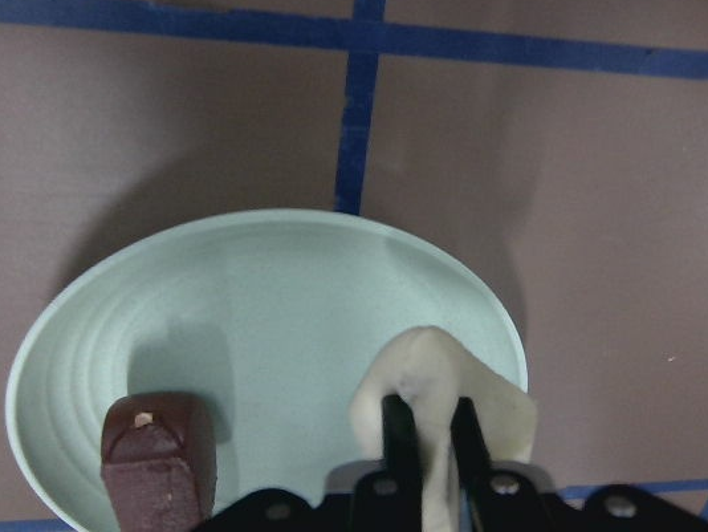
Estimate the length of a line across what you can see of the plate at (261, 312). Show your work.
Real size: about 18.0 cm
Edge pixels: (6, 396), (513, 325)
Size in the image = sqrt((513 - 6)^2 + (396 - 325)^2) = 512 px
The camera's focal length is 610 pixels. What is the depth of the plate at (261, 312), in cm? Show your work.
Depth = focal length * real size / size in the image = 610 * 18.0 / 512 = 21.4 cm
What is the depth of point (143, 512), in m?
0.226
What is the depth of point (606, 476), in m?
0.334
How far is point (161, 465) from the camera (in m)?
0.215
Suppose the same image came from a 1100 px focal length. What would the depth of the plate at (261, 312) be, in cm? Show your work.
Depth = focal length * real size / size in the image = 1100 * 18.0 / 512 = 38.7 cm
